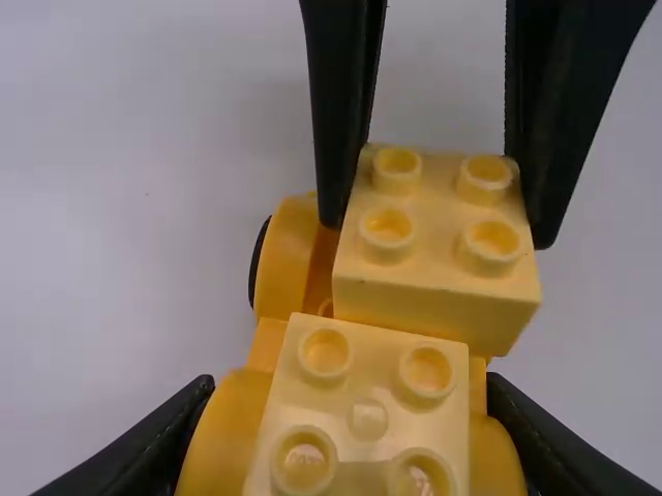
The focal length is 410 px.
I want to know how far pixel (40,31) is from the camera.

20.5 cm

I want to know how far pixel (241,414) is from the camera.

6.8 cm

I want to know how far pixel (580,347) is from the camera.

11.2 cm

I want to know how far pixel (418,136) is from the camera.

16.2 cm

